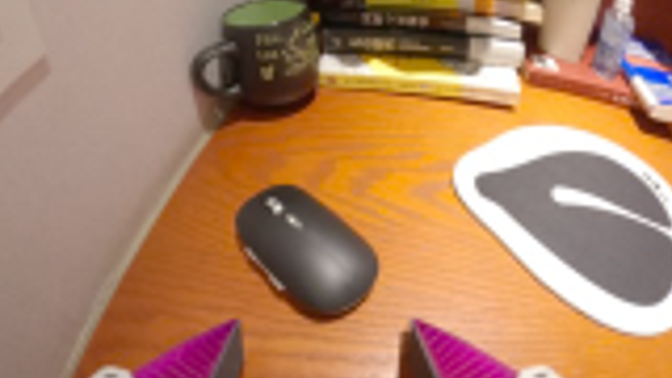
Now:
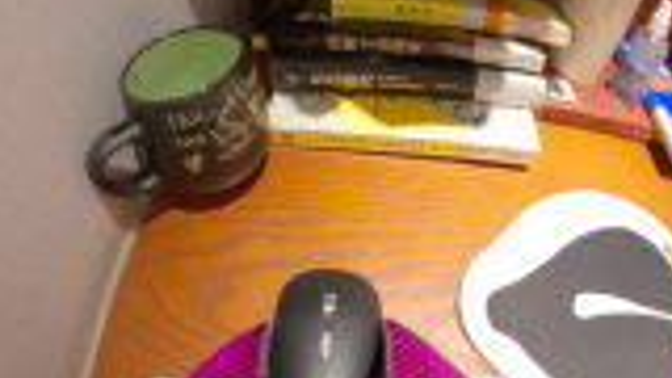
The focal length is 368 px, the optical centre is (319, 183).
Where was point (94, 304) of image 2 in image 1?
[172, 170]
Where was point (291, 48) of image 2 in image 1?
[337, 22]
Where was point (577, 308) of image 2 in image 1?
[556, 196]
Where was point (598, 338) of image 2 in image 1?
[578, 220]
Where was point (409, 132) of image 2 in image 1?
[419, 77]
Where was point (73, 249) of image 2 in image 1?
[170, 119]
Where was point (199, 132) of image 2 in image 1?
[275, 49]
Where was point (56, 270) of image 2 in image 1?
[156, 126]
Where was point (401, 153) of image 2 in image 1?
[414, 95]
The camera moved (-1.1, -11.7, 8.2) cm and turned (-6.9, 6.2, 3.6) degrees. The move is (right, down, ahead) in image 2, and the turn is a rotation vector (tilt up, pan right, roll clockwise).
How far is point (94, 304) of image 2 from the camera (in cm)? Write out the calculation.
Same point in image 1: (172, 170)
Lens distortion: too large to triangulate
Depth by eye ~ 19.9 cm
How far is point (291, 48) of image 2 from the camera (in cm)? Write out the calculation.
Same point in image 1: (337, 22)
Lens distortion: too large to triangulate
Depth by eye ~ 27.3 cm
